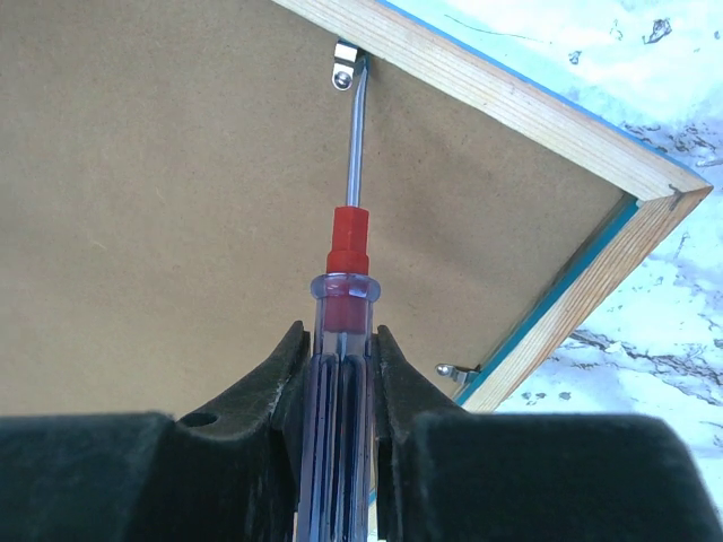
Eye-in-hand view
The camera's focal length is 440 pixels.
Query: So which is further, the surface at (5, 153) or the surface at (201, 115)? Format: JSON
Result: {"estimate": "surface at (5, 153)"}
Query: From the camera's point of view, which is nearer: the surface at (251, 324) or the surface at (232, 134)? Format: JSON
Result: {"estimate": "surface at (232, 134)"}
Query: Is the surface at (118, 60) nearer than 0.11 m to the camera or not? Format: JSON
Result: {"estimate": false}
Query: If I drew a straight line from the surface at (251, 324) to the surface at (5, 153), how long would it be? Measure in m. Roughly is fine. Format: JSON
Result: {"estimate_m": 0.14}
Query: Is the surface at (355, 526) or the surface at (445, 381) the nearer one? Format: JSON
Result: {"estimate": "surface at (355, 526)"}
